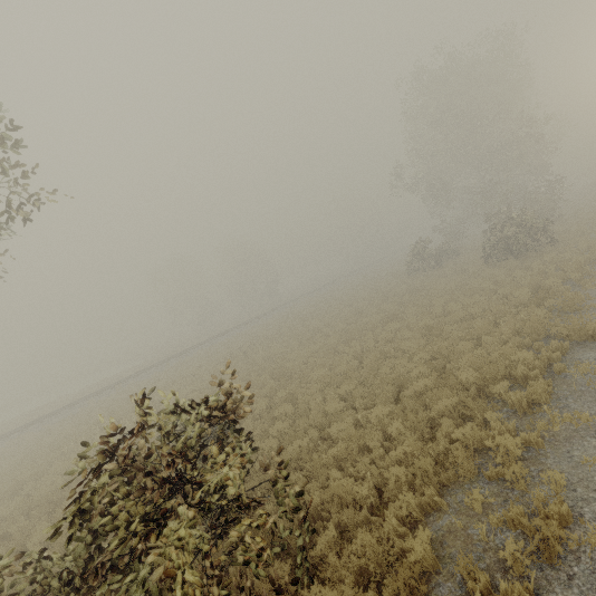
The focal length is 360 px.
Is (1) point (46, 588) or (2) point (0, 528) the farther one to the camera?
(2) point (0, 528)

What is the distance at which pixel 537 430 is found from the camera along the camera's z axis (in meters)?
6.27

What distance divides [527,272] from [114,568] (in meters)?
18.7

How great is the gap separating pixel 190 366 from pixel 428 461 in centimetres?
2587

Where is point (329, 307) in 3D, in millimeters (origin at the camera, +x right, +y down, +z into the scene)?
(2968, 947, 32505)

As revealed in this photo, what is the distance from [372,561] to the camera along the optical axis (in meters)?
5.46

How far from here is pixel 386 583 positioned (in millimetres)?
4905

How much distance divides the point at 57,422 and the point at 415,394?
28.7m

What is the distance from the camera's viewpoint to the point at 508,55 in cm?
2949

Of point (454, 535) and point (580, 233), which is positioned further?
point (580, 233)

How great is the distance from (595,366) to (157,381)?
2575cm

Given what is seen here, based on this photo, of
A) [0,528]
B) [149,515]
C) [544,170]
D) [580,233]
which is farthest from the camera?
[544,170]

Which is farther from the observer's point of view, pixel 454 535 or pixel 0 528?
pixel 0 528

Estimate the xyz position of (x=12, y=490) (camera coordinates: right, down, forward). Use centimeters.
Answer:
(-1159, 789, 1494)

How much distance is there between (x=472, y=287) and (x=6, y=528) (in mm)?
21579

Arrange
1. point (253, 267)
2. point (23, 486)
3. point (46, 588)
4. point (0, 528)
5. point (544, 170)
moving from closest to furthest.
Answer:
point (46, 588), point (0, 528), point (23, 486), point (544, 170), point (253, 267)

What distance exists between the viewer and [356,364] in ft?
47.3

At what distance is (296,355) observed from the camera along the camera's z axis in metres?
19.1

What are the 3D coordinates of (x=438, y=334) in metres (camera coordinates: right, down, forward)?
(5.58, 1.47, 13.88)

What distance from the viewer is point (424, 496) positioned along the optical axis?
5998 mm

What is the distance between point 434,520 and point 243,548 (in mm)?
3420

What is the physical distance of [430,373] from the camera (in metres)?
10.8
